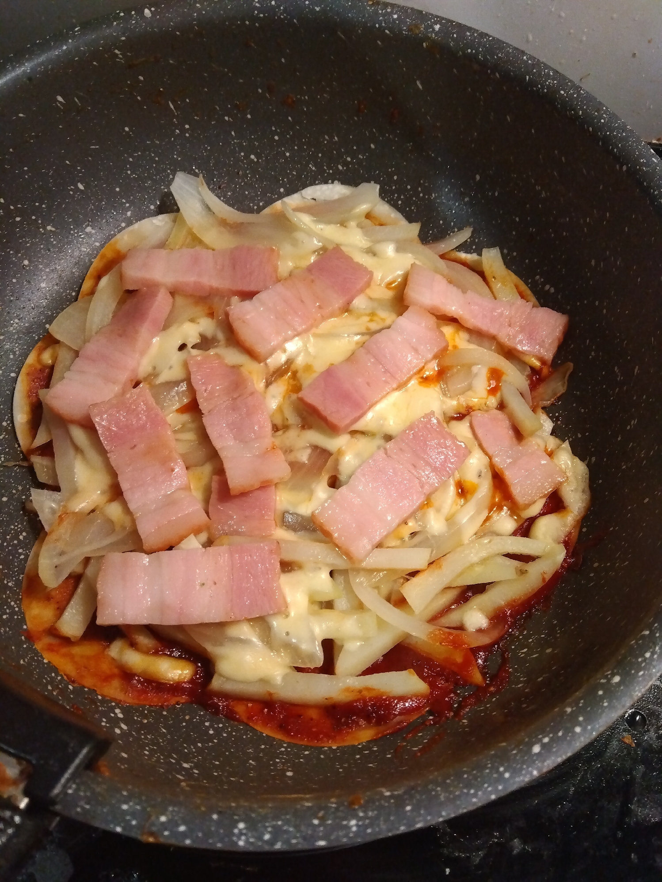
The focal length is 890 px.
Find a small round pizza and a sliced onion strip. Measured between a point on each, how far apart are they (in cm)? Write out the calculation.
Small round pizza: pixel (292, 468), depth ≈ 32.8 cm
Sliced onion strip: pixel (324, 688), depth ≈ 31.3 cm
Gap in the image plane ≈ 7.8 cm
Depth gap = 32.8 − 31.3 = 1.5 cm
Total distance = √(gap in the image plane² + depth gap²) = √(7.8² + 1.5²) = 7.9 cm
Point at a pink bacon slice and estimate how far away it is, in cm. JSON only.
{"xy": [190, 585], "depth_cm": 30.8}
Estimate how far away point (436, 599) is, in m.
0.332
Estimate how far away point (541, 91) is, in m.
0.350
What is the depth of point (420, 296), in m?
0.349
